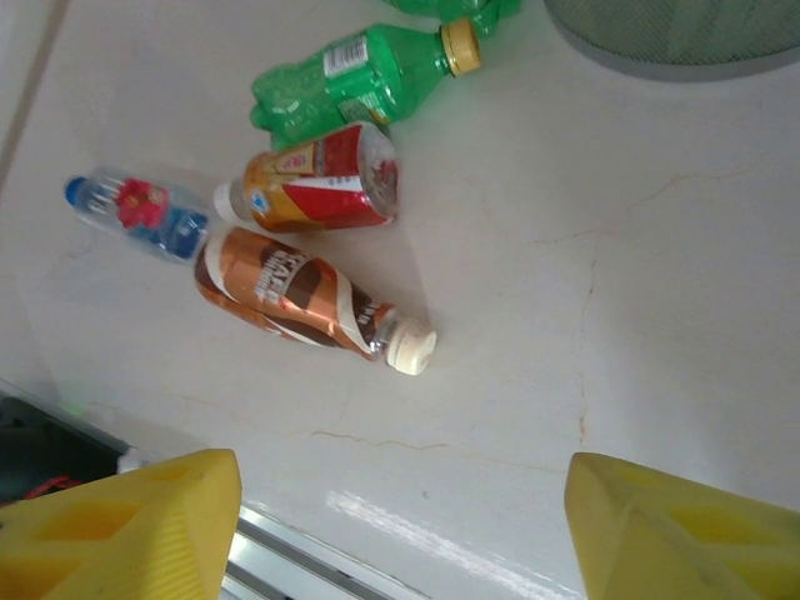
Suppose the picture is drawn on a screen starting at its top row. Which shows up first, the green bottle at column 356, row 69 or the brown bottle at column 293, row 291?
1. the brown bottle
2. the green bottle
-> 2
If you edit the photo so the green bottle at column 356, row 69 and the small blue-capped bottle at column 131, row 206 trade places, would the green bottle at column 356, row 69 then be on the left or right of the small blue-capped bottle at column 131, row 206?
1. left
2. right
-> 1
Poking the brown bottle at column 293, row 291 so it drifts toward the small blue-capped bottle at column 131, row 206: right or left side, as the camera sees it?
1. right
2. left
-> 1
